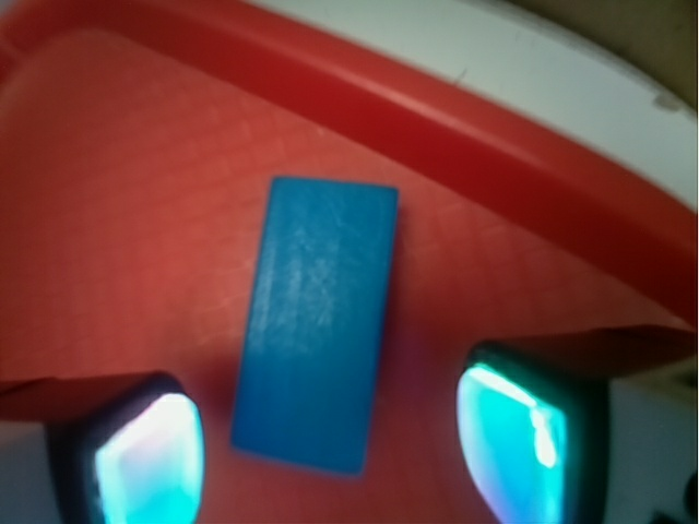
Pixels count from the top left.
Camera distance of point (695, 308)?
Roughly 0.082 meters

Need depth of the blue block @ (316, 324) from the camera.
Roughly 0.088 meters

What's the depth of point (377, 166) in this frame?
Roughly 0.101 meters

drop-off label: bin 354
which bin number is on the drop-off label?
354

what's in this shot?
A blue rectangular block lies on a red textured tray, with two gripper fingers with shiny cyan tips at the lower left and right.

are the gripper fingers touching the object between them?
No, there's a gap on both sides.

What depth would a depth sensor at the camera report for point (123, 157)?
Roughly 0.110 meters

